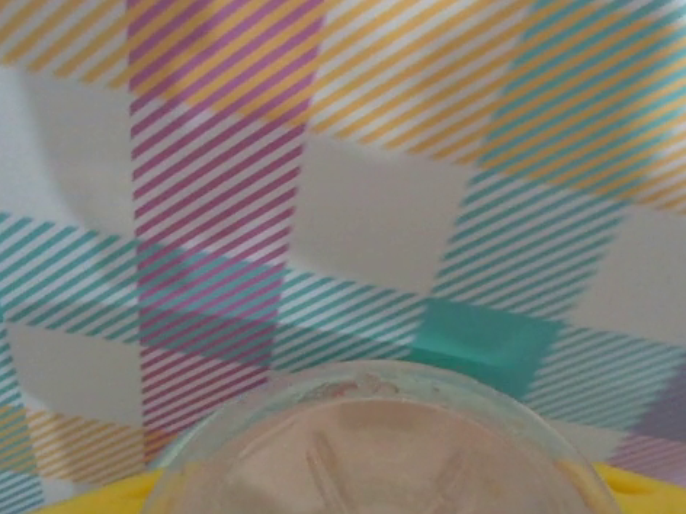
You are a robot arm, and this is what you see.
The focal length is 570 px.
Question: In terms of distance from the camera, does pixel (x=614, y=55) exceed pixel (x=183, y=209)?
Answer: No

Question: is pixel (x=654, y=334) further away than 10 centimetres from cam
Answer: Yes

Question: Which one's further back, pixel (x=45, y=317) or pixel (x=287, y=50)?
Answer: Measured from the camera, the farther of pixel (x=45, y=317) and pixel (x=287, y=50) is pixel (x=45, y=317).

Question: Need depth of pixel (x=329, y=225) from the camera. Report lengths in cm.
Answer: Pixel (x=329, y=225) has a depth from the camera of 32.0 centimetres.

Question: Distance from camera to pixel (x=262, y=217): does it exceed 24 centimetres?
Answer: Yes

